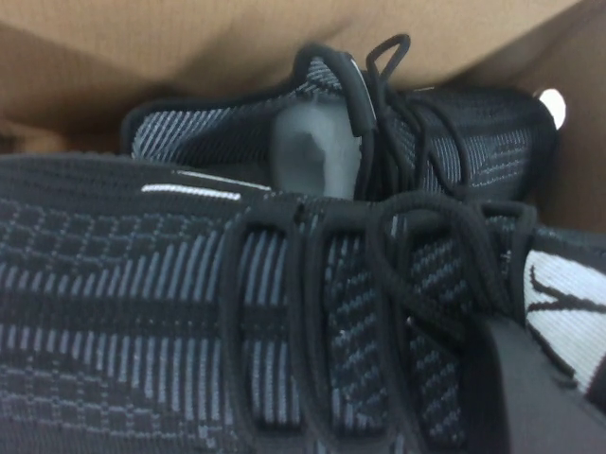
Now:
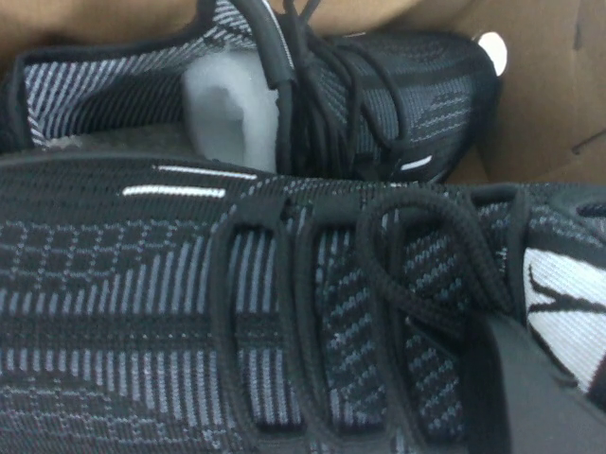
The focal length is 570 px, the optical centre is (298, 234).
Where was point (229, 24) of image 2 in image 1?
[319, 79]
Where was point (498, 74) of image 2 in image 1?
[557, 127]
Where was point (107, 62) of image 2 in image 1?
[215, 111]
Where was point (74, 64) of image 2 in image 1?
[187, 110]
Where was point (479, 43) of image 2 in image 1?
[540, 98]
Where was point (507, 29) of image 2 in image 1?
[567, 87]
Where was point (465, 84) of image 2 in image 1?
[525, 136]
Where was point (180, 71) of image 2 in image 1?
[271, 119]
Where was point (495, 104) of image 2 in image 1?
[554, 155]
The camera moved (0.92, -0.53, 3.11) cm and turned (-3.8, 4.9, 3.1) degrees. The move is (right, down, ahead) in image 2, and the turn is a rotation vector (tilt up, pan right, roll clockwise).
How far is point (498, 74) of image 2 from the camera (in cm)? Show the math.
Match in image 1: (557, 127)
Lens distortion: small
Without the rotation = (557, 127) rotated by (3.8, -4.9, -3.1) degrees = (497, 79)
Parallax in y = 79 − 74 = 5 px, too small to triangulate
Estimated depth ≈ 33.2 cm
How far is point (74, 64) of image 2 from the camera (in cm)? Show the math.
Match in image 1: (187, 110)
Lens distortion: small
Without the rotation = (187, 110) rotated by (3.8, -4.9, -3.1) degrees = (125, 74)
Parallax in x = 125 − 74 = 51 px
Pixels from centre = 125 − 298 = -173 px
Depth = (focal length × move right − pixels from centre × move ahead) / parallax = (570 × 0.92 − (-173) × 3.11) / 51 = (524.4 − (-538.03)) / 51 = 1062.43 / 51 = 20.8 cm
